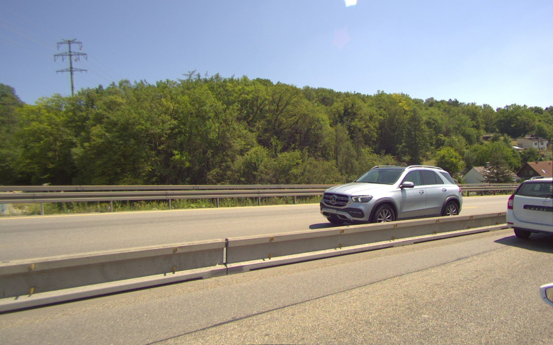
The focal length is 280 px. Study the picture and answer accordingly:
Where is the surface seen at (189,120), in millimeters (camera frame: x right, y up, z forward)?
(-20016, 11620, 63352)

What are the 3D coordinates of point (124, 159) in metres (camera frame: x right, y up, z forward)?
(-28.89, 2.63, 53.30)

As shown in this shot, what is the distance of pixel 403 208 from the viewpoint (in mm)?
7588

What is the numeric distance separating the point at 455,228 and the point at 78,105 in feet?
265

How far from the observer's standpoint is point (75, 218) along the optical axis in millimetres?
8166

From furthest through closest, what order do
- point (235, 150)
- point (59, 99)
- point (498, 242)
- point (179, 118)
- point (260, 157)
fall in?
1. point (59, 99)
2. point (179, 118)
3. point (235, 150)
4. point (260, 157)
5. point (498, 242)

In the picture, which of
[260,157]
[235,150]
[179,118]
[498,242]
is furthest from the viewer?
[179,118]

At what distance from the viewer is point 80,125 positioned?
72.0 m

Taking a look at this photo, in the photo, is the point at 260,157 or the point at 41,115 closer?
the point at 260,157

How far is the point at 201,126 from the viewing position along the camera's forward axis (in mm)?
52460

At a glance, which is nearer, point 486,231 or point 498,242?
point 498,242

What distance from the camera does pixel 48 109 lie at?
73684mm

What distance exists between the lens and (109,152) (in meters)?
51.0

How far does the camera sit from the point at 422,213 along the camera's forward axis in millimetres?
8110

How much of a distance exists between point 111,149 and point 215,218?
51940mm

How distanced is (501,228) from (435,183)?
2.13 metres

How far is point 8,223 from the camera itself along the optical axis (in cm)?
727

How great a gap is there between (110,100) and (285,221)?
63163mm

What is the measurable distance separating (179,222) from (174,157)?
47.5 m

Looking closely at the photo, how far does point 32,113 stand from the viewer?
221 ft

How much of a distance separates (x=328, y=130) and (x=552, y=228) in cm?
6675

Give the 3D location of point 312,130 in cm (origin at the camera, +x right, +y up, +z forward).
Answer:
(789, 981, 6568)

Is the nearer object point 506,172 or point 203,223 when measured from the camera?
point 203,223
